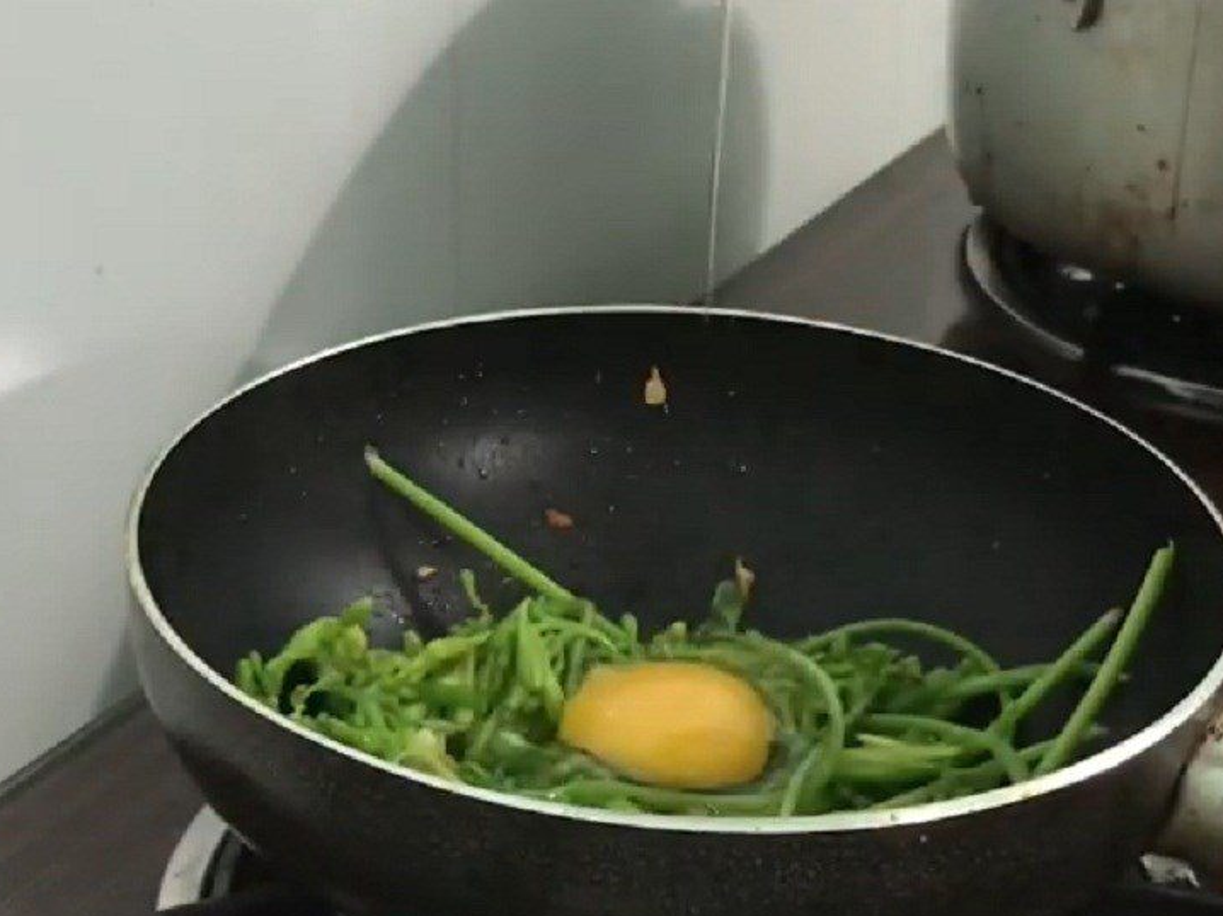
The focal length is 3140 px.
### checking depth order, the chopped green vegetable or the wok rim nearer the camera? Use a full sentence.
For the chopped green vegetable versus the wok rim, closer to the camera is the wok rim.

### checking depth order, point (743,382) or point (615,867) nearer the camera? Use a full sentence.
For point (743,382) versus point (615,867), closer to the camera is point (615,867).

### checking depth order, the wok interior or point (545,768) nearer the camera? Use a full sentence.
For the wok interior versus point (545,768), closer to the camera is point (545,768).

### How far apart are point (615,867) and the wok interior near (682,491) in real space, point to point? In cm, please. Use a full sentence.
Going straight from point (615,867) to the wok interior near (682,491) covers 23.2 cm.

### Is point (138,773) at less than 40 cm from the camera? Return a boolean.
False

